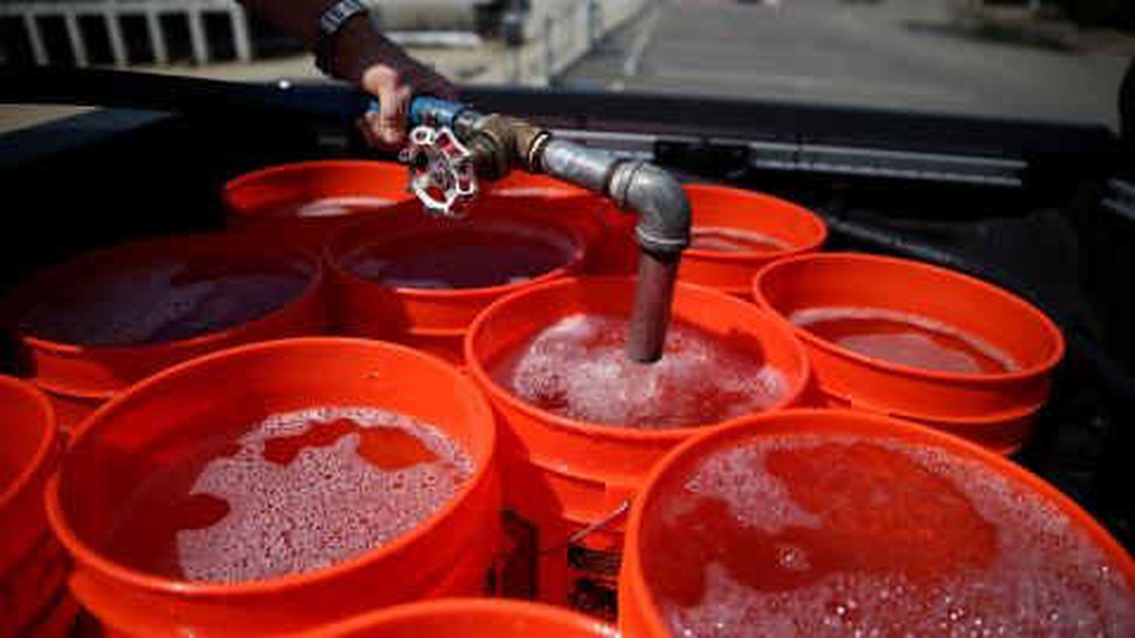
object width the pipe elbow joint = 2 inches
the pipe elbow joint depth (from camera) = 29 inches
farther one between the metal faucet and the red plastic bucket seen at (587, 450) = the metal faucet
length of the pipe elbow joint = 4 inches
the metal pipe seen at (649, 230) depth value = 29 inches
